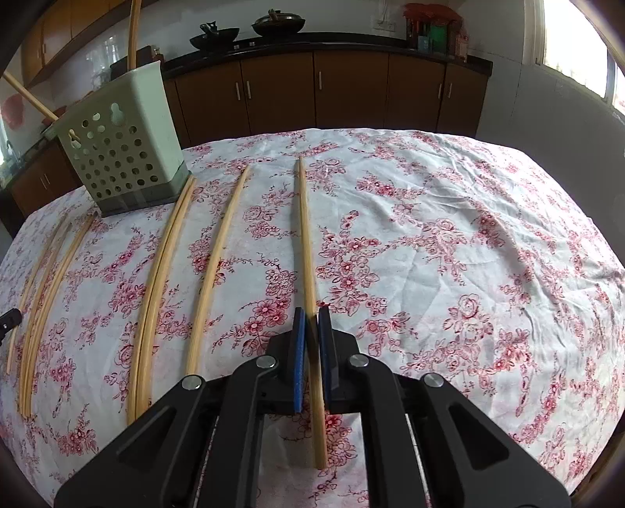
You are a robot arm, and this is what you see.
Is the surface at [127, 344] at less than 200 mm from the camera? -> Yes
whats closer to the camera the surface at [446, 323] or the surface at [208, 206]
Tell me briefly. -> It looks like the surface at [446, 323] is nearer.
Distance of the surface at [374, 352] from the lens? Tell me briefly. -> Its depth is about 117 mm.
I want to know how far the surface at [348, 263] is from the camera. Tell me briefly. -> The camera is 157 mm from the surface at [348, 263].
is the surface at [168, 117] closer than 100 mm to the camera -> No
